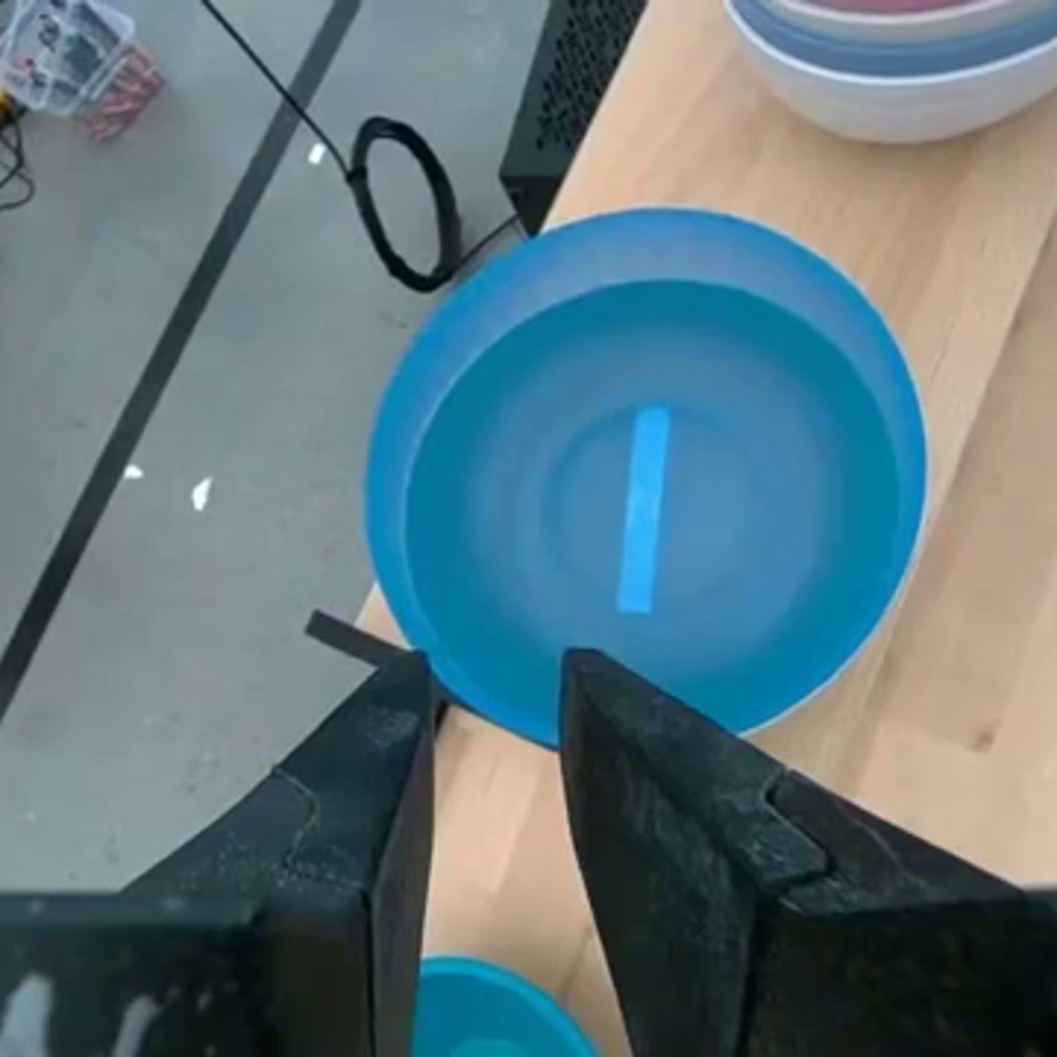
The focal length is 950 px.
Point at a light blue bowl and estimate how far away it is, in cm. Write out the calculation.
Pixel: (653, 503)
Opposite edges: (367, 494), (924, 453)
Apparent span = √((924 − 367)² + (494 − 453)²) = 559 px
Actual span ≈ 17.4 cm
Depth = focal length × actual span ÷ apparent span = 950 × 17.4 ÷ 559 = 29.6 cm
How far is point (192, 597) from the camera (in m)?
1.670
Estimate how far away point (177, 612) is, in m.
1.673
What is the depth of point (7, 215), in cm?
216.3
